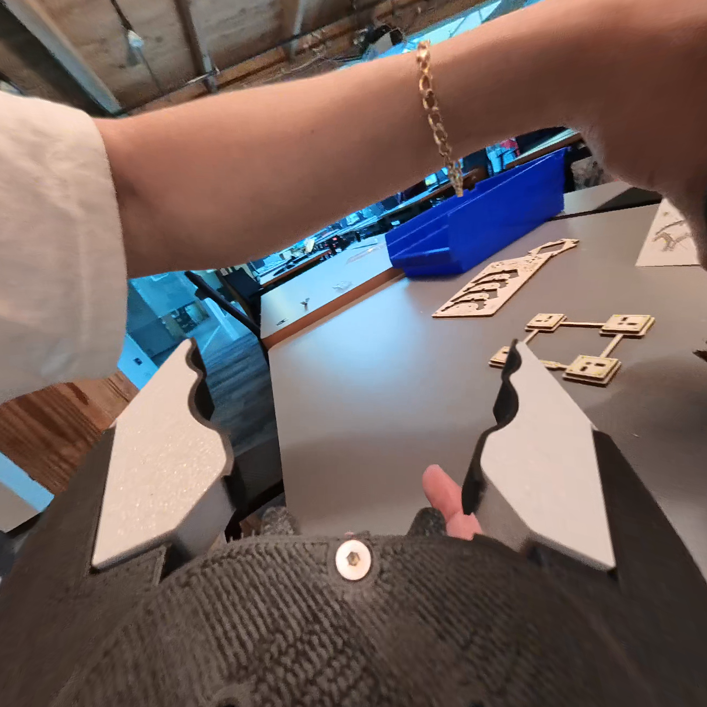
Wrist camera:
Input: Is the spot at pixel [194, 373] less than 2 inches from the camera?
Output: no
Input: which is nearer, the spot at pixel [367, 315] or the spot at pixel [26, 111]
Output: spot at pixel [26, 111]
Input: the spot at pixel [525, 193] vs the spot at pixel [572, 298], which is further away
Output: spot at pixel [525, 193]
